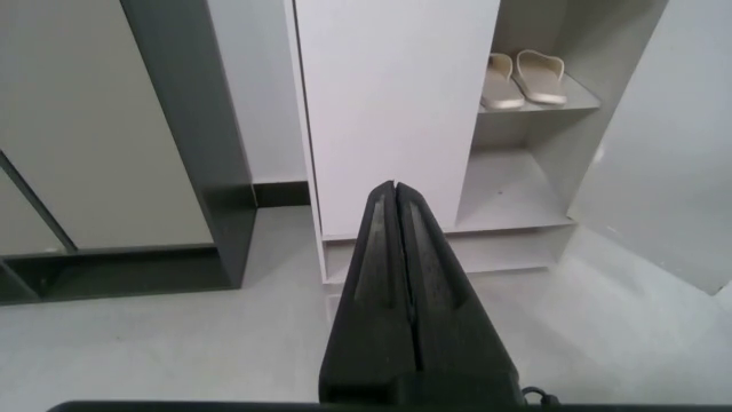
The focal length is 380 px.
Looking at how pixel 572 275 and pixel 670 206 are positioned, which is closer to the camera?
pixel 670 206

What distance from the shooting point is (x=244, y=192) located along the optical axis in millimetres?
803

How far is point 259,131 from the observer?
0.79 m

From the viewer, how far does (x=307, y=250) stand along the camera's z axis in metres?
0.80

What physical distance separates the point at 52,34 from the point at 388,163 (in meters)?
0.43

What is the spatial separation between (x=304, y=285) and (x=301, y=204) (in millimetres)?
234

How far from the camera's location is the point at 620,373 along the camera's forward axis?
625mm

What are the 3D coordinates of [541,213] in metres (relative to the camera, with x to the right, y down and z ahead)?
(0.327, 0.003, 0.688)

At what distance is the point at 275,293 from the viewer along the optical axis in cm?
71.9

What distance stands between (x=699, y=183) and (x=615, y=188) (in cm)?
10.2

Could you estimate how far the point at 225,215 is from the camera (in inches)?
26.80

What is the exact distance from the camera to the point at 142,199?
1.865ft

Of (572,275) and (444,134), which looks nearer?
(444,134)

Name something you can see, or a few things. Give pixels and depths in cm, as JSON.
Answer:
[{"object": "beige slippers", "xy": [525, 78], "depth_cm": 61.4}]

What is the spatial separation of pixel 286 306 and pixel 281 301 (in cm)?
1.4

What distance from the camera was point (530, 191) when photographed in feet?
2.39

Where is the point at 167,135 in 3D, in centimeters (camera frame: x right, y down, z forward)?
(-27.0, -10.4, 50.6)
